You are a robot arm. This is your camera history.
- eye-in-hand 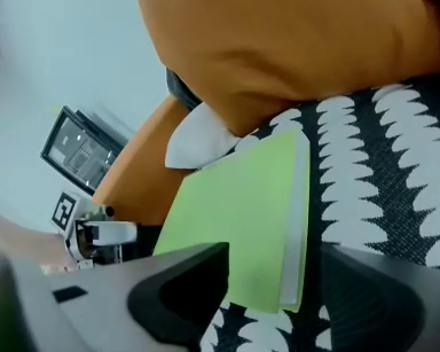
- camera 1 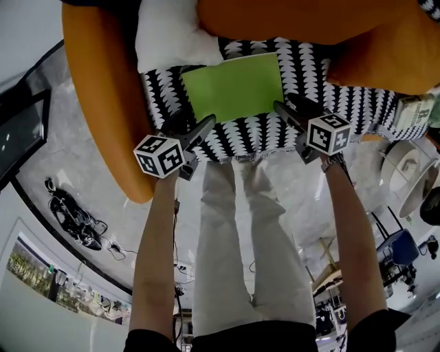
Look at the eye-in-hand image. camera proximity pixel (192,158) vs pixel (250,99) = pixel (250,99)
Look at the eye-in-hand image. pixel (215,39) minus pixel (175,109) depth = -30.8 centimetres
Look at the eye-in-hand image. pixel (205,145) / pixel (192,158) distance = 5.6 centimetres
